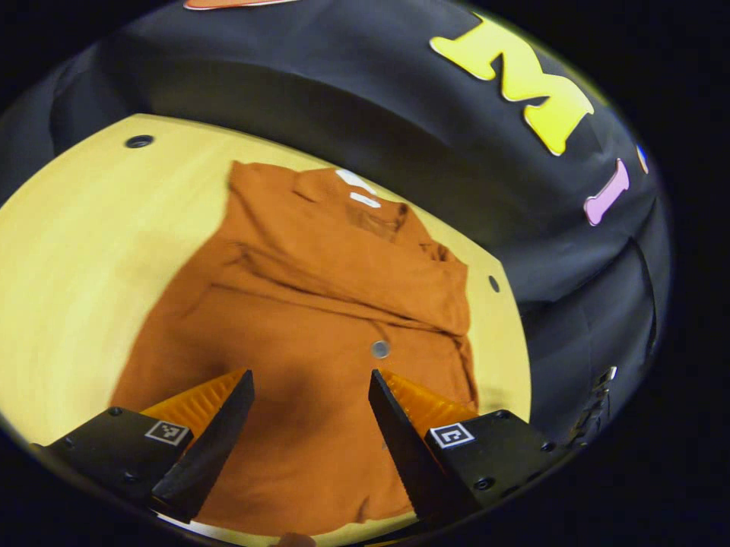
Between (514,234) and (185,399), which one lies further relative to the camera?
(514,234)

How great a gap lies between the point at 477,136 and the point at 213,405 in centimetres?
48.7

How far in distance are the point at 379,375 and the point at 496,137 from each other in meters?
0.440

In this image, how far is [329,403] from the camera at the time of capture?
19.0 cm

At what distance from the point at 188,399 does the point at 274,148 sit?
42.6 centimetres

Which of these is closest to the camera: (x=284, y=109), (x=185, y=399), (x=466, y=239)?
(x=185, y=399)

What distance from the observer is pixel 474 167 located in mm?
381

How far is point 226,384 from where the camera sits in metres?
0.101

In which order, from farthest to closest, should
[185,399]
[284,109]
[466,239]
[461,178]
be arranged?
[466,239] > [461,178] > [284,109] > [185,399]

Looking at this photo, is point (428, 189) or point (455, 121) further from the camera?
point (428, 189)

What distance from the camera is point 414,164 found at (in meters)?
0.398

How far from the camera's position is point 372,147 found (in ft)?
1.211

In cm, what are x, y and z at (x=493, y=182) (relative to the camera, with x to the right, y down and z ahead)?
(26.4, -20.2, 40.6)

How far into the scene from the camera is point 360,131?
13.25 inches

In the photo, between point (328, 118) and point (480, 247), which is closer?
point (328, 118)

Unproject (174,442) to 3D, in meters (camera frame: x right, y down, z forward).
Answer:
(-0.055, 0.061, 0.039)

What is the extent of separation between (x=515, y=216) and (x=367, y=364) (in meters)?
0.505

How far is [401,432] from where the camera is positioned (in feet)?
0.268

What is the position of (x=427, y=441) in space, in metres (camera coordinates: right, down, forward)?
(0.027, 0.067, 0.066)

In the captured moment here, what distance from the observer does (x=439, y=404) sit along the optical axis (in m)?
0.096

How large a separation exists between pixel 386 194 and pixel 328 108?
0.223 m

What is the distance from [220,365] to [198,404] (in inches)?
3.79

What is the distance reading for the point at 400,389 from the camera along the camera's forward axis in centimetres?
11.7
